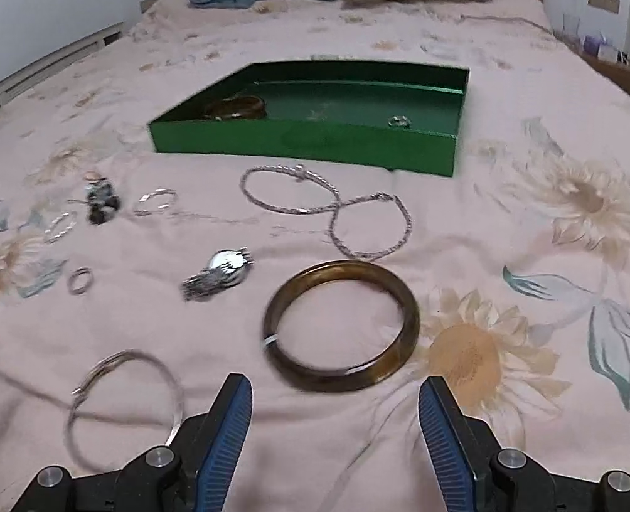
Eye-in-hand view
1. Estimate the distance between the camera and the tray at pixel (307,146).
12.2 inches.
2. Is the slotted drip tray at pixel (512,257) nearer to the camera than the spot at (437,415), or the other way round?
The camera can't see the slotted drip tray from here.
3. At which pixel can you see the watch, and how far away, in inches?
(219,272), 9.0 inches
